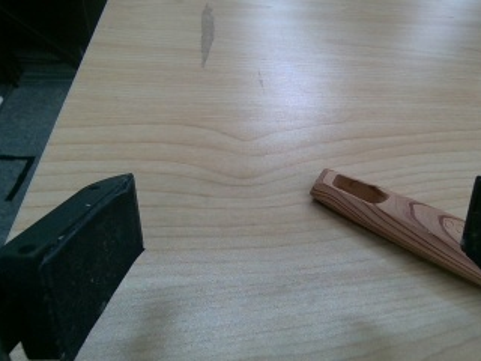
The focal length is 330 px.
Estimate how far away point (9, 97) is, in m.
1.08
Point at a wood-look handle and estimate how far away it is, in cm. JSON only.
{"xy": [414, 224], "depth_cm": 12.7}
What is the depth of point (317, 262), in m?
0.13
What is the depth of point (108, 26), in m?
0.22
